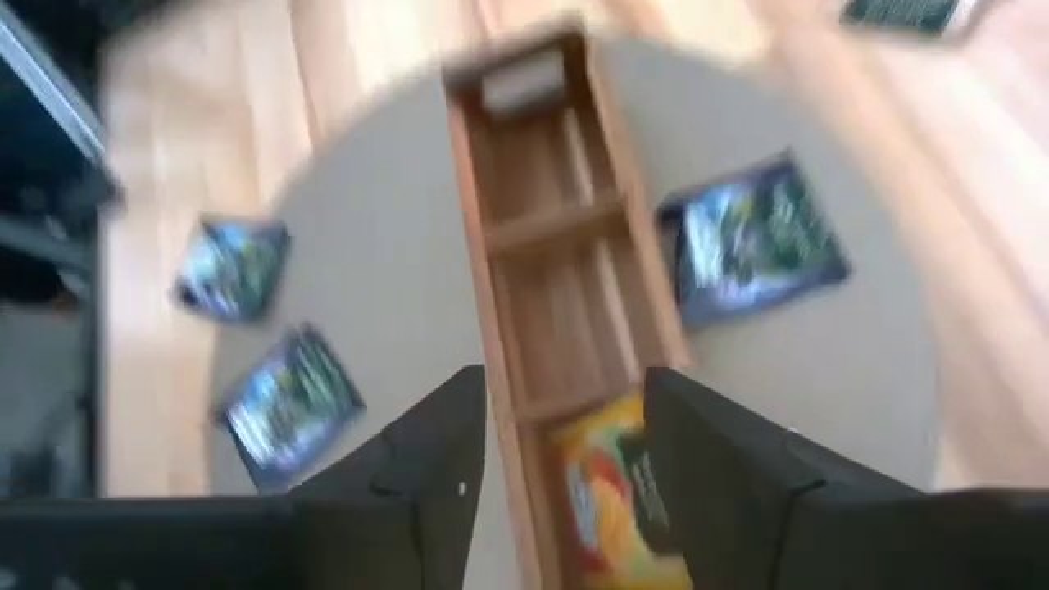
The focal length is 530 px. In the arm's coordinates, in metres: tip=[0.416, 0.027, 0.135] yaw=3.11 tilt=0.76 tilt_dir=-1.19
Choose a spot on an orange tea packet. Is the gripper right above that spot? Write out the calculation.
Orange tea packet: pixel (610, 482)
Spot straight below the gripper: (657, 436)
Offset right in the picture ~ -0.014 m
Offset up in the picture ~ -0.019 m
Picture right, in the arm's axes = (cos(yaw), sin(yaw)) = (cos(3.11), sin(3.11)) = (-1.000, 0.032)
Picture up, in the arm's axes = (-sin(yaw), cos(yaw)) = (-0.032, -1.000)
Move = offset right * picture right + offset up * picture up = -0.014 * (-1.000, 0.032) + (-0.019) * (-0.032, -1.000) = (0.015, 0.019) m
Target = tip + move = (0.416, 0.027) + (0.015, 0.019) = (0.431, 0.046) m
Distance to move = sqrt(0.015**2 + 0.019**2) = 0.024 m
Lined up (within 0.02 m)? 0.024 >= 0.02, so no
